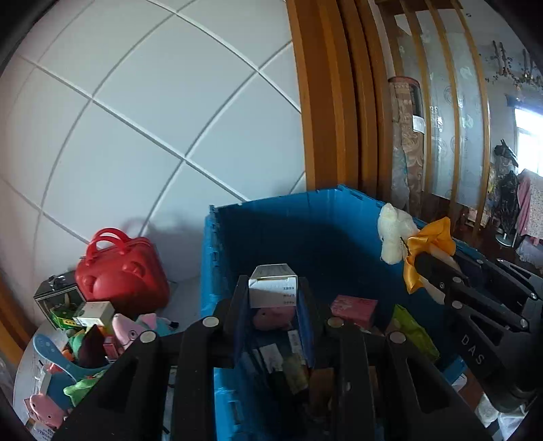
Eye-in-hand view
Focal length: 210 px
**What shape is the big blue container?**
It is a rectangular box shape with an open top.

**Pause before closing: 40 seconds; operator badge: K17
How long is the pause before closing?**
40 seconds

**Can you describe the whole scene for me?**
A black robotic gripper reaches in over a large open blue container that holds several colourful items. To the left is a jumbled pile of objects with a red bag behind it. The background has a white wall with diagonal lines and tall brown panels.

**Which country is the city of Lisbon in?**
Lisbon is in Portugal.

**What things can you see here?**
I can see a black gripper, an open blue container with items inside, a red bag, a pile of mixed colourful objects, a white wall and tall brown panels.

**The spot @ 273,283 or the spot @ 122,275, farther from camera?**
The spot @ 122,275 is deeper.

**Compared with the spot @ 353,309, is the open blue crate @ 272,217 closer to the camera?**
no

